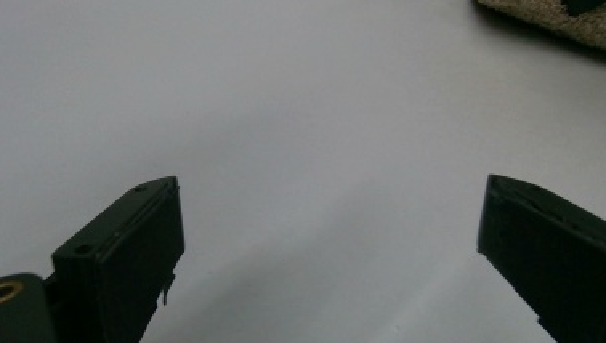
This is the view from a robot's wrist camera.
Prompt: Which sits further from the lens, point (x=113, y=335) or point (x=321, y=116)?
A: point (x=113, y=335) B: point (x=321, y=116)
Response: B

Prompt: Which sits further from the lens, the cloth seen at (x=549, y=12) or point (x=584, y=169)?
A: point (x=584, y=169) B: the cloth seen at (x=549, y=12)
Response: B

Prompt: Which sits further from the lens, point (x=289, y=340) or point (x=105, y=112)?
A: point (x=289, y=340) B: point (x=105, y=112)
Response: B

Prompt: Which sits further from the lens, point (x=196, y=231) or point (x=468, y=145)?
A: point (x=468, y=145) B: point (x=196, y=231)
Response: A

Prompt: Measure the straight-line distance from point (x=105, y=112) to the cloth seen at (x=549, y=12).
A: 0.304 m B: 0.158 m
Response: A

